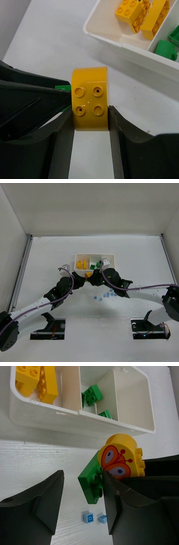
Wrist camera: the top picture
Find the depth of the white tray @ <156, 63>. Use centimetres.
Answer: 17.2cm.
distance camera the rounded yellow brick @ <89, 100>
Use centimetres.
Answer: 12.7cm.
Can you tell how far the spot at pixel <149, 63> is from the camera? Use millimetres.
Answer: 199mm.
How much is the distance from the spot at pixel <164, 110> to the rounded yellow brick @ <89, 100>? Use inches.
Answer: 6.3in.
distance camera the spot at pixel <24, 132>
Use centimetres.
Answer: 15.2cm.
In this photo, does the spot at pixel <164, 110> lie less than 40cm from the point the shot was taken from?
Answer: Yes.
